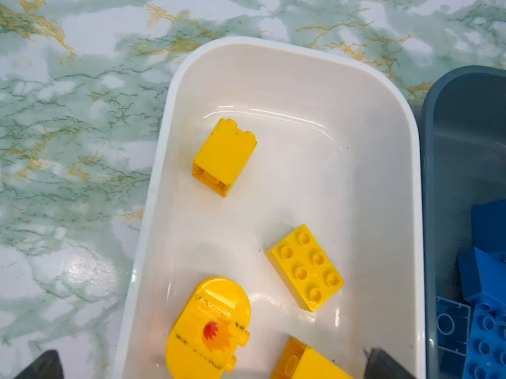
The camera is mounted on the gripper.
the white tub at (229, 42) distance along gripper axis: 6.3 inches
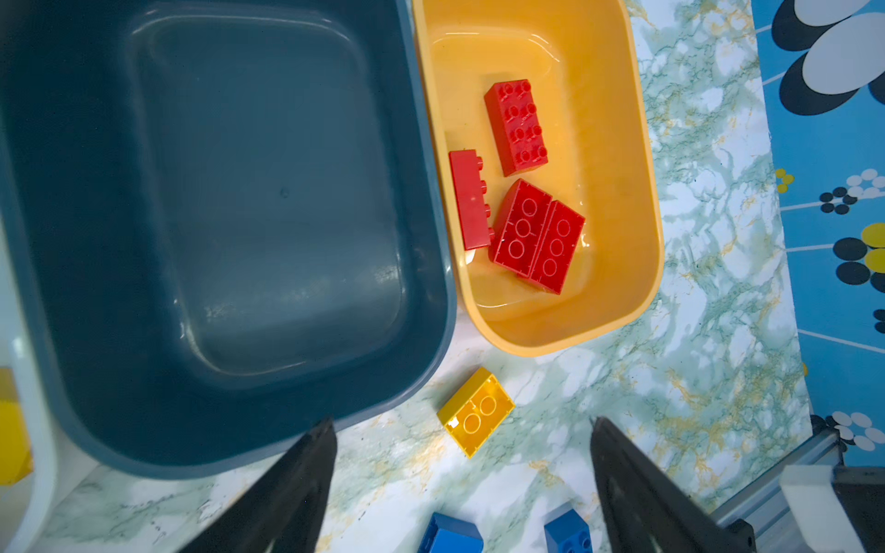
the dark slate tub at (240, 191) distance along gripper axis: 5.0 inches
